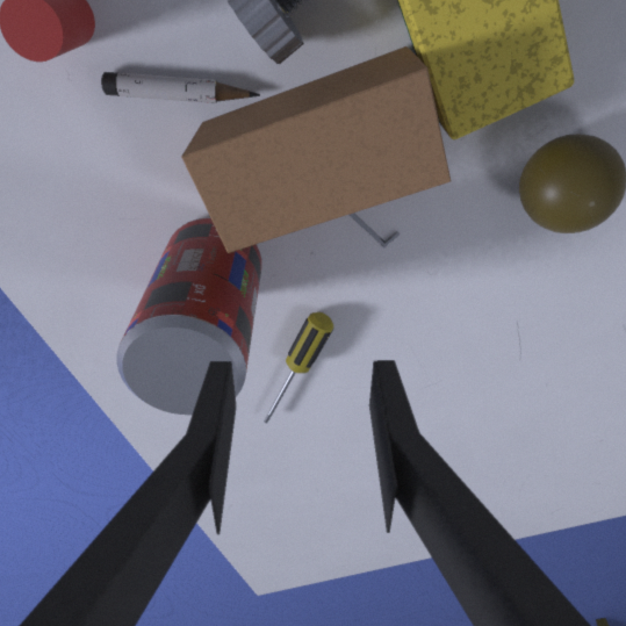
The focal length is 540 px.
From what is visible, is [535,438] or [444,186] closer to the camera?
[444,186]

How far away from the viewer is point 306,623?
2052 millimetres

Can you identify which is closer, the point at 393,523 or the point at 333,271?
the point at 333,271

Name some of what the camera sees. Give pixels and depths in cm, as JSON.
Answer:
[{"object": "cylinder", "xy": [45, 22], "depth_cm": 25.3}, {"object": "bolt", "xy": [268, 16], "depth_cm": 25.1}, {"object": "hex key", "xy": [373, 232], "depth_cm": 36.2}, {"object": "box", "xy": [319, 151], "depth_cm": 26.8}, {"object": "sponge", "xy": [487, 49], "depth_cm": 27.5}, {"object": "can", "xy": [191, 318], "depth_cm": 26.1}]

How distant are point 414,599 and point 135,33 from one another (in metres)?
2.098

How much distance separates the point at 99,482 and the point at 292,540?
1.228 m

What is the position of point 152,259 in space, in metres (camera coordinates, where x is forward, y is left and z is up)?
(0.376, 0.111, 0.037)

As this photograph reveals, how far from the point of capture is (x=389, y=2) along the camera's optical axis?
29.0 centimetres

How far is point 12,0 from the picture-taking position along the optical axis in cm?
24.8

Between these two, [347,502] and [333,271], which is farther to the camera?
[347,502]

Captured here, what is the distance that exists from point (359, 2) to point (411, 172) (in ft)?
0.327

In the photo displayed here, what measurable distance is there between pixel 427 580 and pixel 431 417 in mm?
1684

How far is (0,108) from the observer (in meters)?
0.319

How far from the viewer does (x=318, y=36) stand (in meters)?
0.299

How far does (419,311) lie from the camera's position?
15.83 inches

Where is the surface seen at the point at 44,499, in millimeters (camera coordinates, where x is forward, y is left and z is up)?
(1638, 812, -566)

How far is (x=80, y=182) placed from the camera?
34.5 cm

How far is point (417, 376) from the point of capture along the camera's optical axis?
0.437 meters
